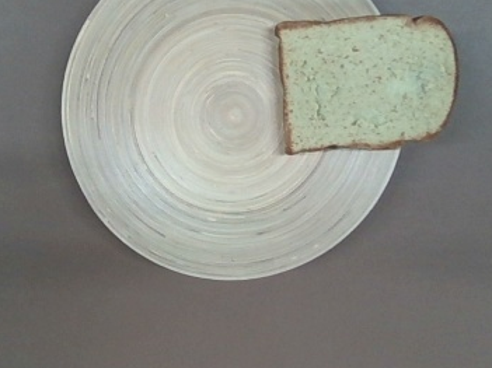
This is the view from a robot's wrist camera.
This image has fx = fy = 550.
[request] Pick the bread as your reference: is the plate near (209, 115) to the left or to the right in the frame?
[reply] Left.
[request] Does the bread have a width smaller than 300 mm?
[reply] Yes.
